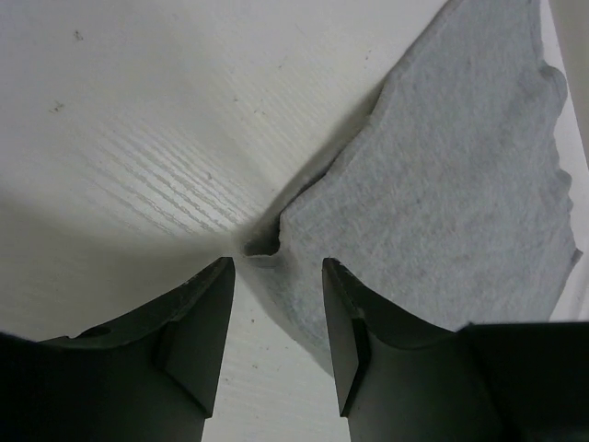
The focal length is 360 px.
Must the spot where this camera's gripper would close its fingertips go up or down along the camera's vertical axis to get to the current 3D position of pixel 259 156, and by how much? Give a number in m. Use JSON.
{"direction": "up", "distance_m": 0.049}

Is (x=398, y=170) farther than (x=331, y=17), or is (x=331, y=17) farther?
(x=398, y=170)

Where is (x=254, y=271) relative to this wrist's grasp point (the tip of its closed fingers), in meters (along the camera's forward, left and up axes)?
(0.022, 0.011, -0.005)

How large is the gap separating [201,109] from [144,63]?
0.03 metres

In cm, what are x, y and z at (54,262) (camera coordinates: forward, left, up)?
(12.0, 7.9, -1.2)

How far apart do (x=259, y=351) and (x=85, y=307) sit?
0.09m

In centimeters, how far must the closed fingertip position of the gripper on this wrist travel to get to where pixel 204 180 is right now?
4.6

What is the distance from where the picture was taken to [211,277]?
119 mm

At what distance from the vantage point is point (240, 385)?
17.5 centimetres

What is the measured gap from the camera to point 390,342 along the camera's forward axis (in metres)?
0.06

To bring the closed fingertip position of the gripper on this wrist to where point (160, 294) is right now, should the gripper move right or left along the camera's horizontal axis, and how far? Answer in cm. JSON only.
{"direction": "left", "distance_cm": 4.7}

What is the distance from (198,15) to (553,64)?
41.0cm

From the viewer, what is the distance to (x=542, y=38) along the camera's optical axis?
0.35 meters

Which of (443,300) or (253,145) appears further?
(443,300)

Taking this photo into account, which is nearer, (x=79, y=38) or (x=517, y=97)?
(x=79, y=38)

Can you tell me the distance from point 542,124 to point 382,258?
0.29m

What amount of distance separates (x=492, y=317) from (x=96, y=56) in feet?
1.29

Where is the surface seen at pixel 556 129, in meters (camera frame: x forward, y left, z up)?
(0.411, -0.311, 0.112)

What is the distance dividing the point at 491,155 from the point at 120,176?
0.31 meters

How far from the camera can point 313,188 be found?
0.19 meters

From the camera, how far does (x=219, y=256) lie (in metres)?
0.16

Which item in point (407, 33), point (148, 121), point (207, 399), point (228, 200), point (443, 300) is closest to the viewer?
point (207, 399)

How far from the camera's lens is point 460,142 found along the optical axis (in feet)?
0.91

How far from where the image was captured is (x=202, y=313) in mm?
104

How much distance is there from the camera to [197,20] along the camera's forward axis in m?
0.14

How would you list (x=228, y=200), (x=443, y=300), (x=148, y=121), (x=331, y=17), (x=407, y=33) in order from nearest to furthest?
(x=148, y=121)
(x=228, y=200)
(x=331, y=17)
(x=407, y=33)
(x=443, y=300)

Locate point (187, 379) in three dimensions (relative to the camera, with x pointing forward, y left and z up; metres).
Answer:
(0.090, 0.025, -0.039)
